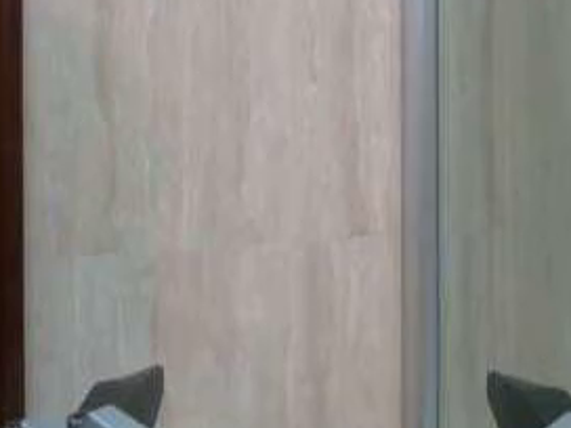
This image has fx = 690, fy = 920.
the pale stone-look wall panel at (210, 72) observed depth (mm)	791
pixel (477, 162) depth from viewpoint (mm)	868
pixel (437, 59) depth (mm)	910
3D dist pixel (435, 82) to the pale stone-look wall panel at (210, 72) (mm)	312
